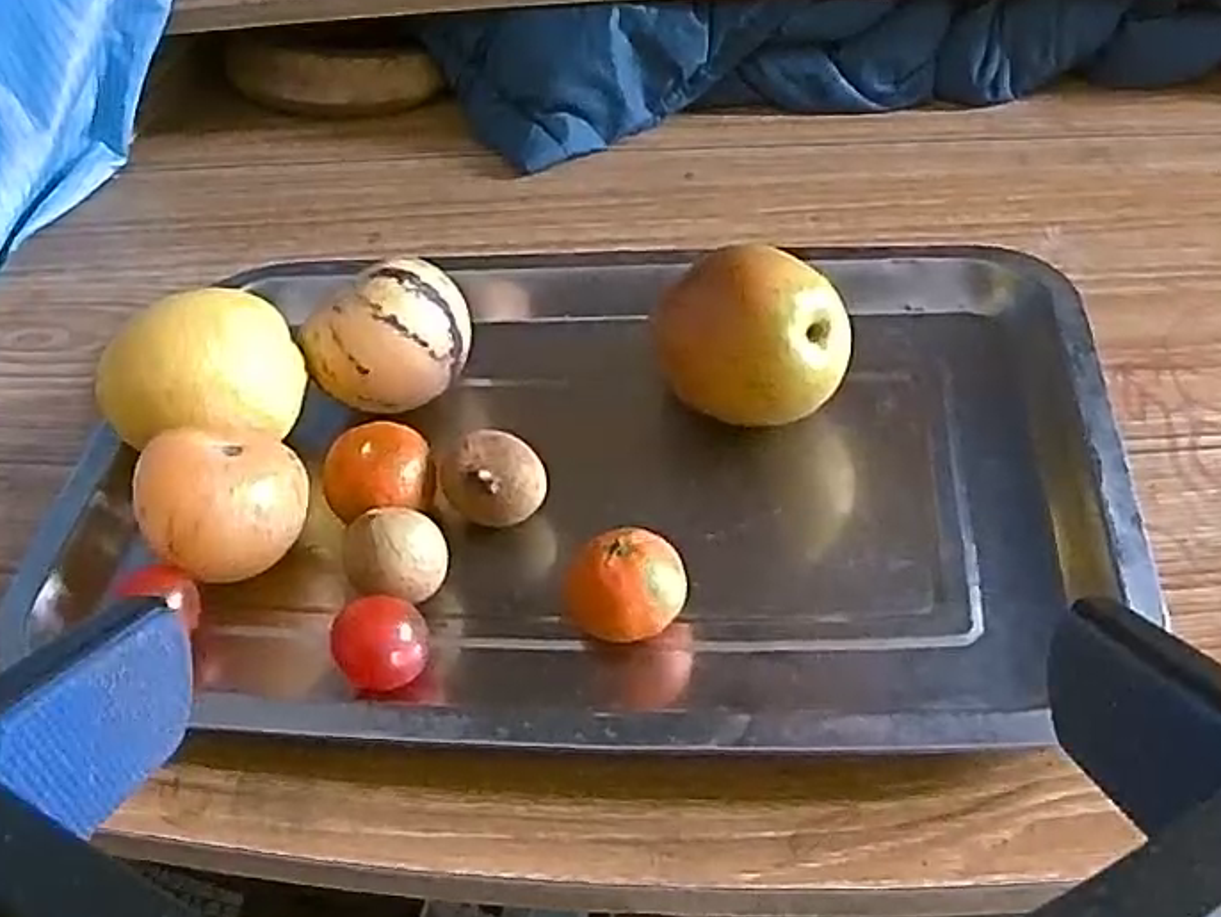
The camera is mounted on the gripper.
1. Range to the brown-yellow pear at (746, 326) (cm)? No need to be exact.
About 37 centimetres.
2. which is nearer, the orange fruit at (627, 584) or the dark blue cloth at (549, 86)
The orange fruit.
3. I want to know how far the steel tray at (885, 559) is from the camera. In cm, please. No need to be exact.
About 34 centimetres.
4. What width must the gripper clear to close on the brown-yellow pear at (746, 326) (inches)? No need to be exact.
About 2 inches.
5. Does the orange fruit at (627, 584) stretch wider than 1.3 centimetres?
Yes.
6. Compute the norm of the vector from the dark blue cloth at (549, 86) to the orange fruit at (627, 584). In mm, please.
About 275 millimetres.
